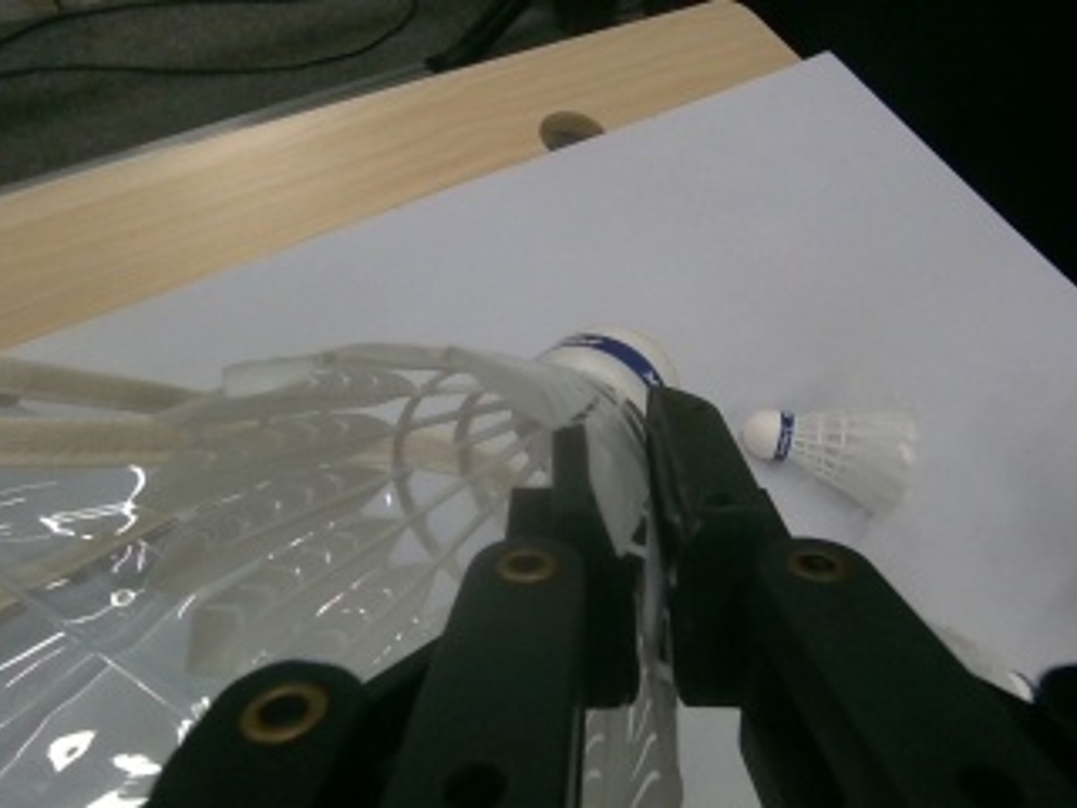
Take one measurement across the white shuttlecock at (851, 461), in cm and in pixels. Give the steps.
Real size ≈ 6.9 cm
Endpoints: (765, 461), (913, 461)
Size in the image = 913 − 765 = 148 px
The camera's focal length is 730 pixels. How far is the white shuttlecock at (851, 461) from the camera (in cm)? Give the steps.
Distance = focal length × real size / size in the image = 730 × 6.9 / 148 = 34.0 cm
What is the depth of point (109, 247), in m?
0.366
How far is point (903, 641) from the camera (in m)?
0.060
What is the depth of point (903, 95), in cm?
71.8
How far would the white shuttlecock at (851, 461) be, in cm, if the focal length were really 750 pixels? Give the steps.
Distance = focal length × real size / size in the image = 750 × 6.9 / 148 = 35.0 cm
